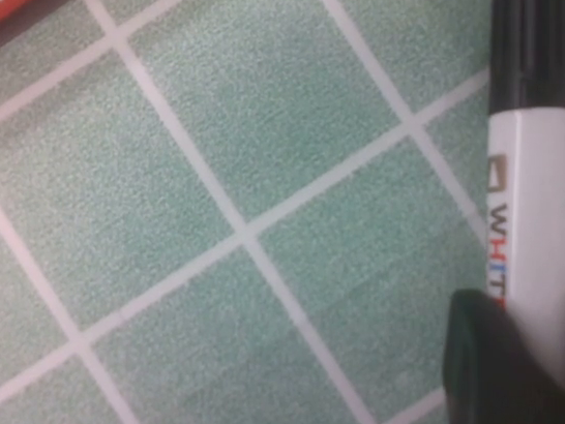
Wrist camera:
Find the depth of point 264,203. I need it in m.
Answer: Looks like 0.13m.
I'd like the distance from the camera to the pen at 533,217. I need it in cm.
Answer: Somewhere near 11cm.
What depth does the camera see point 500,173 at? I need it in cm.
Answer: The depth is 11cm.
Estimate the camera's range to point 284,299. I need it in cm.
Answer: Looks like 13cm.
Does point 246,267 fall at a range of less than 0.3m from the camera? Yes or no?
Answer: Yes
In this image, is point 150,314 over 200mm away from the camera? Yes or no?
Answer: No
